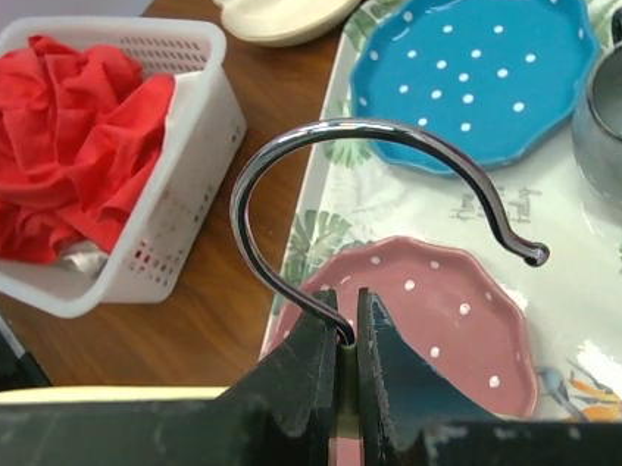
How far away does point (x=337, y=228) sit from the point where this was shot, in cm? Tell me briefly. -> Somewhere near 47cm.
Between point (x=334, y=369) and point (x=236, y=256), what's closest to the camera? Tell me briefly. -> Point (x=334, y=369), by the look of it.
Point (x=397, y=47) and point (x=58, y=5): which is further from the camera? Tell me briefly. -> Point (x=58, y=5), it's more distant.
